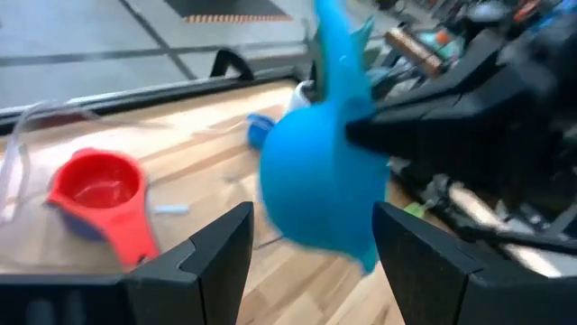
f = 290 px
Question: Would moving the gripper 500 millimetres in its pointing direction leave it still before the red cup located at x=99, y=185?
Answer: No

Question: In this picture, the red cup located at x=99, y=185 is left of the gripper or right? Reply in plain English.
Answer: To center on the red cup located at x=99, y=185, the arm must translate left.

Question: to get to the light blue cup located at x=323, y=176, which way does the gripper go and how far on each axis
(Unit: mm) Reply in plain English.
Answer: The fingertips will meet the light blue cup located at x=323, y=176 after a gripper-frame move of 4 millimetres right, 9 millimetres up and 17 millimetres forward.

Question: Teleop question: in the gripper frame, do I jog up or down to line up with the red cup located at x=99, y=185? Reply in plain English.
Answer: To aim directly at the red cup located at x=99, y=185, the end effector must shift, in its own frame, down.

